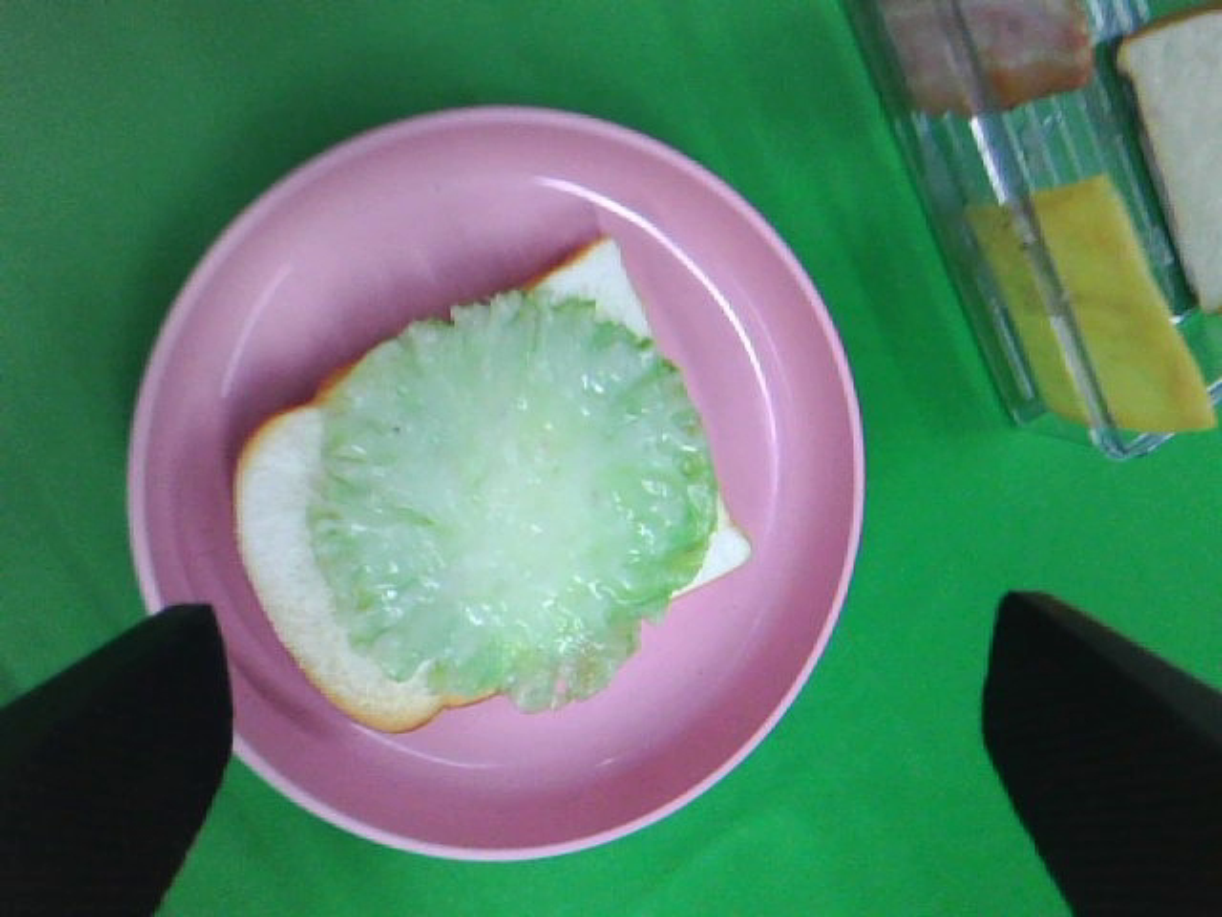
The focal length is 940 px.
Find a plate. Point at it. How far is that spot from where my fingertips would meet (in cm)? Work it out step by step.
Where the fingertips would meet: at (606, 664), depth: about 12.1 cm
Plate: at (434, 211), depth: about 27.2 cm
Ahead = object depth - fingertip depth = 27.2 - 12.1 = 15.1 cm
Right of the fingertips: about -5.0 cm
Down from the fingertips: about -9.1 cm
Total distance = sqrt(ahead^2 + right^2 + down^2) = sqrt(15.1^2 + (-5.0)^2 + (-9.1)^2) = 18.3 cm
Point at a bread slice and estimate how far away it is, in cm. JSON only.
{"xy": [281, 457], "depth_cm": 25.0}
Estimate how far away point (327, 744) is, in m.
0.267
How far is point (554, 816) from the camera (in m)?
0.280
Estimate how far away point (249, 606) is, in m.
0.261
